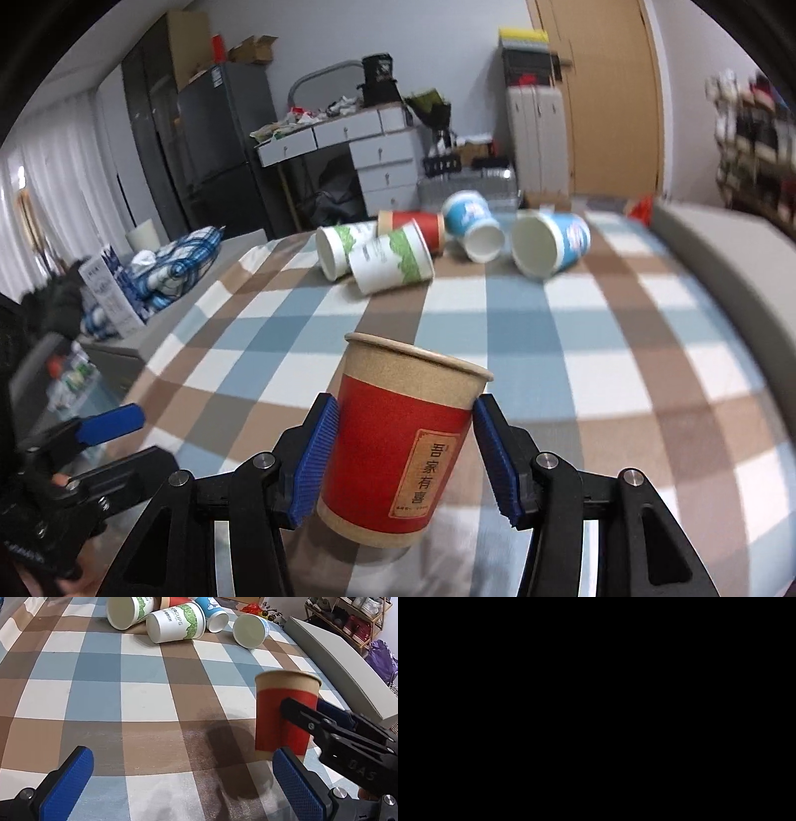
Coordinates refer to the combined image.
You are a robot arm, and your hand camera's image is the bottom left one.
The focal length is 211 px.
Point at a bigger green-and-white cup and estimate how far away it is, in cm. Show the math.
Position in the image: (176, 624)
Edges: (147, 632), (205, 617)
Size in pixels = √((205 - 147)² + (632 - 617)²) = 60 px
True size ≈ 9.9 cm
Depth = focal length · true size / size in pixels = 211 · 9.9 / 60 = 34.8 cm
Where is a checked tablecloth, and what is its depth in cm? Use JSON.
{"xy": [101, 702], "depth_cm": 22.6}
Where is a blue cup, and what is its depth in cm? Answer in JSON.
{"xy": [210, 611], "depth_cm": 40.3}
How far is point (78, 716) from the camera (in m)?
0.204
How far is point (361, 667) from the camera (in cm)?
48.2
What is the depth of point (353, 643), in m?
1.086
